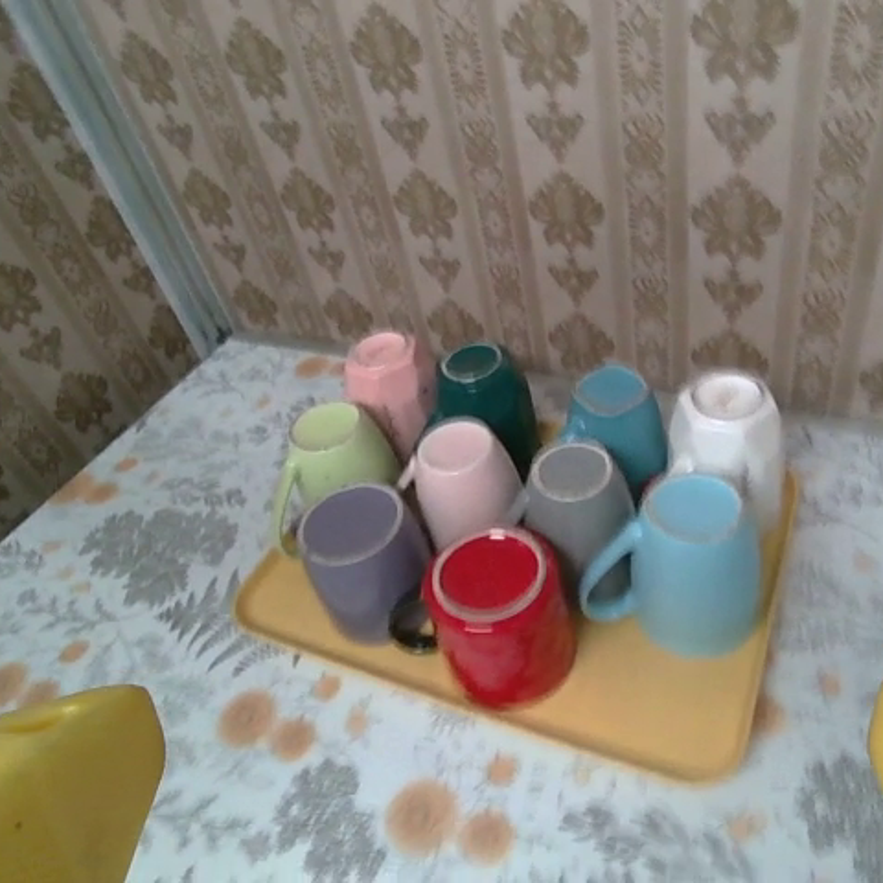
[request] Were the purple mug at (359, 554) dragged directly away from the gripper, would it drift left or right in this view?
[reply] left
[request] If a printer prints this photo starting from its top edge, which of the white mug at (727, 433) or the red mug at (503, 617) gets printed first?
[reply] the white mug
[request] Is the white mug at (727, 433) neither right of the centre nor in the exact middle of the photo?
[reply] no
[request] Suppose the image is rotated so its right edge becomes the top edge. Would the red mug at (503, 617) be below or above the purple mug at (359, 554)?
[reply] above
[request] If you're looking at the white mug at (727, 433) in the image and want to look at the red mug at (503, 617) next, which way do you shift your gaze, right or left?
[reply] left
